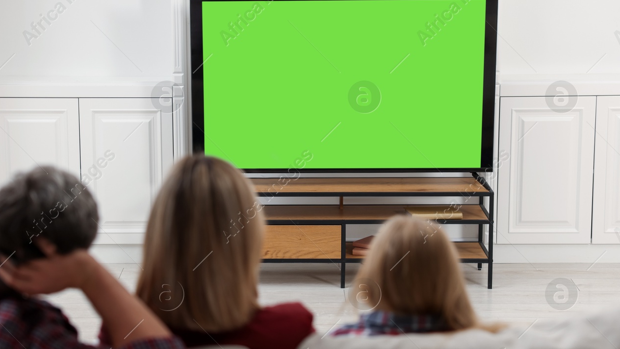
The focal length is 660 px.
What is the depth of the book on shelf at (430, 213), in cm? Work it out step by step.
Edge pixels: (406, 212), (462, 212)
True size ~ 29.2 cm
Size in the image = 462 - 406 = 56 px
Distance from the camera = focal length * true size / size in the image = 660 * 29.2 / 56 = 344.1 cm
